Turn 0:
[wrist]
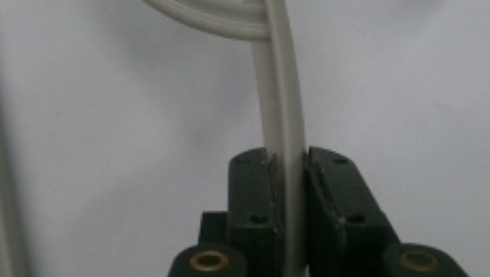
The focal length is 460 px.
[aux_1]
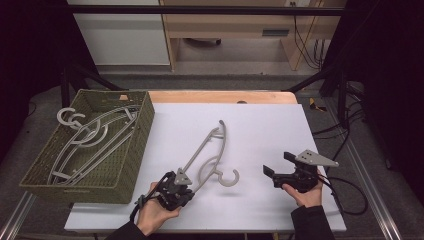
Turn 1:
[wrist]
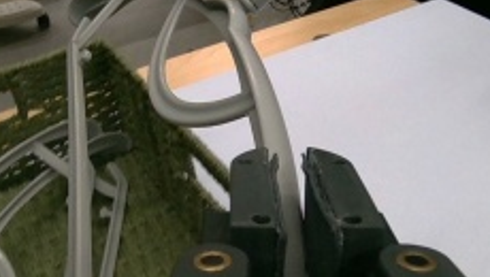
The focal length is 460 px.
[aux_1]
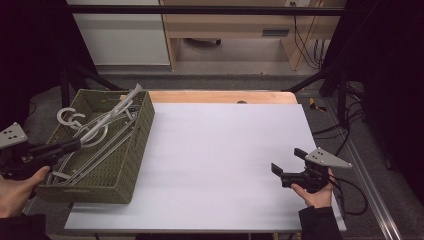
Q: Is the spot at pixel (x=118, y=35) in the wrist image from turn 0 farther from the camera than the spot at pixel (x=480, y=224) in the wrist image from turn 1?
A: No
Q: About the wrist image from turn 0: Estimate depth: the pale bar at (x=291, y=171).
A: 0.097 m
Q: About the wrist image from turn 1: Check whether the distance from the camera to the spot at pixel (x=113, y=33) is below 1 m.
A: No
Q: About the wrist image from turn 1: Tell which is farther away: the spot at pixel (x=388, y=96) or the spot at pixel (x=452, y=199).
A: The spot at pixel (x=388, y=96)
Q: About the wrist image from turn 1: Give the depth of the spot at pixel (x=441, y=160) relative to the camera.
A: 0.483 m
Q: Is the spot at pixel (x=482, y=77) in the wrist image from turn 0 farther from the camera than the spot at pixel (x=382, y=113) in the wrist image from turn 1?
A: No
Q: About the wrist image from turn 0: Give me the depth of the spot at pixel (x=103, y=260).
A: 0.125 m
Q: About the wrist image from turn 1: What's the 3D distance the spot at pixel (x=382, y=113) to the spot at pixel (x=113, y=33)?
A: 1.566 m
